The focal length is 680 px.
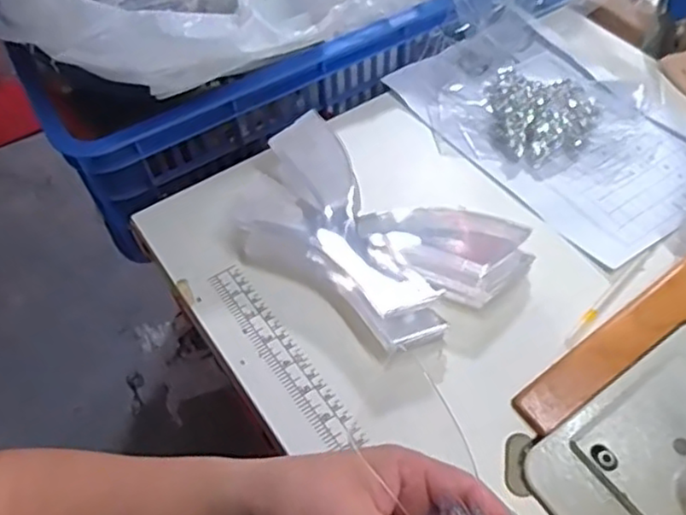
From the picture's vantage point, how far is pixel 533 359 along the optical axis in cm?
48.9

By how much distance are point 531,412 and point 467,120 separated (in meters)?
0.29

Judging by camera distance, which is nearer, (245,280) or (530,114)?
(245,280)

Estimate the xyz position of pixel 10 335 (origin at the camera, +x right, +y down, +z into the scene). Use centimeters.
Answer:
(-68.3, 15.9, 139.6)

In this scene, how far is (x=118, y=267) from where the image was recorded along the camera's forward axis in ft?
4.69

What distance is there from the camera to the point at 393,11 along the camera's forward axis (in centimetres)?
65.5

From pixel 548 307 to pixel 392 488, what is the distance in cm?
24.8

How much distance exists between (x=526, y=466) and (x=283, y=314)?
20.4cm

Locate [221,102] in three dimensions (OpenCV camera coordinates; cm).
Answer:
(-10.8, -13.8, 60.2)

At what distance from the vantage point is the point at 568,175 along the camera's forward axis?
1.952 ft

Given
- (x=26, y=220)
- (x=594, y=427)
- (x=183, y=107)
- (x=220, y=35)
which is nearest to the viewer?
(x=594, y=427)

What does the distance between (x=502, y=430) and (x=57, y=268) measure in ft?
4.05

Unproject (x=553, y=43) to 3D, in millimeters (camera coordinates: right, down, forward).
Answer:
(218, -222, 701)

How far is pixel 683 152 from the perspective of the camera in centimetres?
60.6

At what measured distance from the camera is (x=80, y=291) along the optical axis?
1411 millimetres

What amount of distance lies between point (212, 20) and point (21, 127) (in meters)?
1.42

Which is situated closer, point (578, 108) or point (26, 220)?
point (578, 108)

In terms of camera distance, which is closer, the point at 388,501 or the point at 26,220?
the point at 388,501

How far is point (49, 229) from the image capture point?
1.54 m

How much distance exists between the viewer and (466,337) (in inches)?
19.94

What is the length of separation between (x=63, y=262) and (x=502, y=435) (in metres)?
1.24

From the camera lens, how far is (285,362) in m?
0.50

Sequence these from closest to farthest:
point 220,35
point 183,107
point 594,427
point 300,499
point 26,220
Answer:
point 300,499
point 594,427
point 220,35
point 183,107
point 26,220
